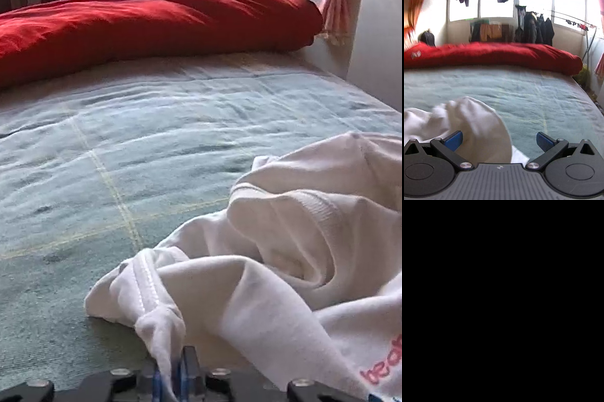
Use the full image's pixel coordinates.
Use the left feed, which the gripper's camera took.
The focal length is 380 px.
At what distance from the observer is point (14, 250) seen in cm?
28.2

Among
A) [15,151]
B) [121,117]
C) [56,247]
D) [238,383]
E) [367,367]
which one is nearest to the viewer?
[238,383]

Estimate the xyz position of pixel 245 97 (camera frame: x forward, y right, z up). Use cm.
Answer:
(59.5, 7.2, 16.7)

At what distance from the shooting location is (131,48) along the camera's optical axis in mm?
697

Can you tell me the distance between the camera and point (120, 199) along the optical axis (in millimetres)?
333

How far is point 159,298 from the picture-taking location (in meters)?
0.153

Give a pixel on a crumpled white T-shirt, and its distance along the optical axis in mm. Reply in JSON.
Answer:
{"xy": [319, 278], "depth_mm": 192}

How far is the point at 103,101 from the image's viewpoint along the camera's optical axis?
21.52 inches

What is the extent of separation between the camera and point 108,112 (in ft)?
1.672

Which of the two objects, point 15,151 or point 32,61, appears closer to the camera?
point 15,151

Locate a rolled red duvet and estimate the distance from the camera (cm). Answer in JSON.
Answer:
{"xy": [32, 46], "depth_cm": 59.8}

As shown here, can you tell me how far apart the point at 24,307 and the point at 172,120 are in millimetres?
318

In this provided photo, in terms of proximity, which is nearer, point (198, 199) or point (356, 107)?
point (198, 199)

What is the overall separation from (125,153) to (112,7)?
1.655 feet

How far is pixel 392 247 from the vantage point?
19.3cm

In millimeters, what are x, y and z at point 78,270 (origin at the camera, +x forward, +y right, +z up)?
(268, -90, -50)

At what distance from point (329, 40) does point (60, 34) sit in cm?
178.5

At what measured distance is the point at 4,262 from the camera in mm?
271

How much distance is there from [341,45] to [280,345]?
2.169 meters
